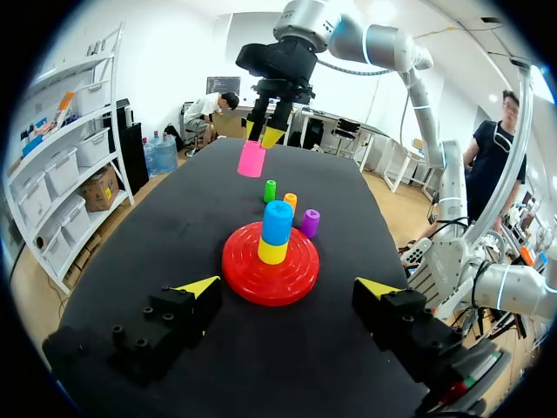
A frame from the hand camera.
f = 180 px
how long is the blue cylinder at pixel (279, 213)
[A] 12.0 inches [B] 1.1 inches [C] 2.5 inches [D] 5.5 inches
C
